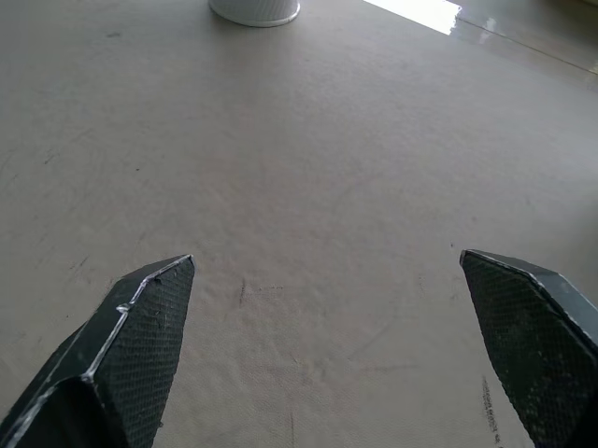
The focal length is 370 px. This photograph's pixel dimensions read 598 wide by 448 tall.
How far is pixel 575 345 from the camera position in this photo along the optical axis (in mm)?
61

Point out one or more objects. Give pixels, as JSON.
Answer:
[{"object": "cup", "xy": [254, 10]}]

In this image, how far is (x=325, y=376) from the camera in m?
0.129

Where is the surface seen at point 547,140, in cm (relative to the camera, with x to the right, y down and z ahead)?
(15.0, -5.0, 21.7)

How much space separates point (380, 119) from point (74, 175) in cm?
16.5

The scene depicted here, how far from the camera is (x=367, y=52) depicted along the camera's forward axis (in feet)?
0.843

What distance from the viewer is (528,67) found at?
0.863 feet

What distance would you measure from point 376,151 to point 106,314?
6.44 inches

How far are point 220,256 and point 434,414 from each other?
0.320 feet

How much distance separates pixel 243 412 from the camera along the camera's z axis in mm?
120

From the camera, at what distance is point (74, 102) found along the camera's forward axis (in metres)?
0.201

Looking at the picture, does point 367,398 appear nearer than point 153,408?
No

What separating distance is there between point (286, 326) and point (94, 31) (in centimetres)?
23.6

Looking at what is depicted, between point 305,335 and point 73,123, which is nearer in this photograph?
point 305,335

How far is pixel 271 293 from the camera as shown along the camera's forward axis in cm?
14.6

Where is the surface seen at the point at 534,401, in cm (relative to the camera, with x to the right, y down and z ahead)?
(4.6, 3.4, 6.9)

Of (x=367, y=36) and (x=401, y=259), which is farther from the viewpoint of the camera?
(x=367, y=36)

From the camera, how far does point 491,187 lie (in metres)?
0.191
